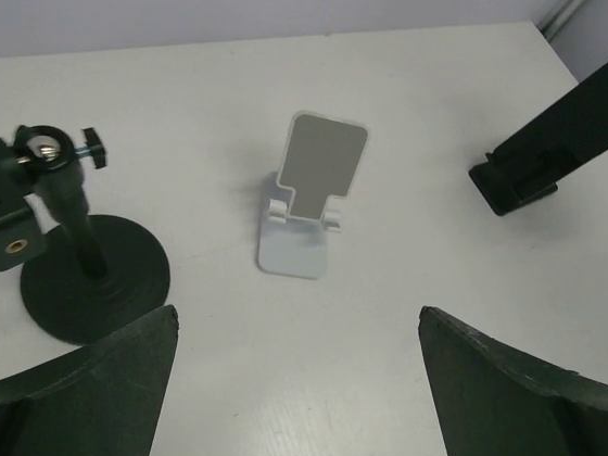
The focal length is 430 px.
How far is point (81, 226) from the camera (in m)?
0.257
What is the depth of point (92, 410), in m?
0.090
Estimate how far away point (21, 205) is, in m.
0.168
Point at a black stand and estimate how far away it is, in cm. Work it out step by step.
Pixel: (602, 111)
Opposite edges: (543, 111), (582, 164)
Span in the image = √((582 − 543)² + (164 − 111)²) = 66 px
Physical span ≈ 6.8 cm
Distance = focal length × physical span / span in the image = 430 × 6.8 / 66 = 44.3 cm
